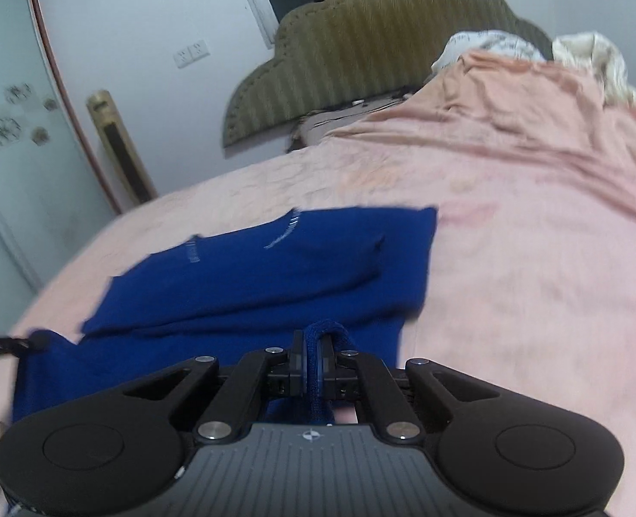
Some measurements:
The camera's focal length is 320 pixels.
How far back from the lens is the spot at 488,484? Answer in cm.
3.9 centimetres
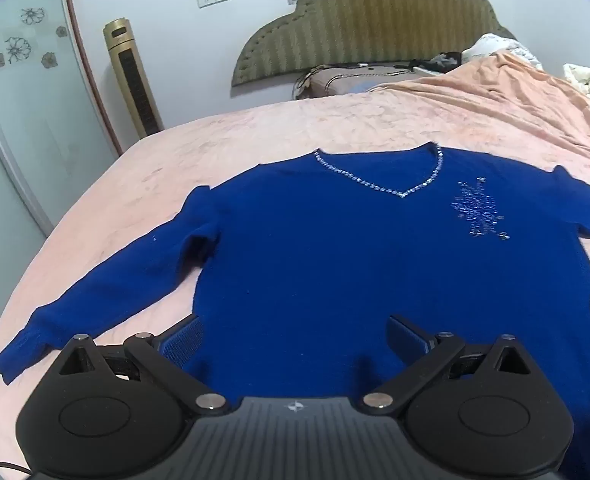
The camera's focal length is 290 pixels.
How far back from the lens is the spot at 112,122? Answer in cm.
125.4 centimetres
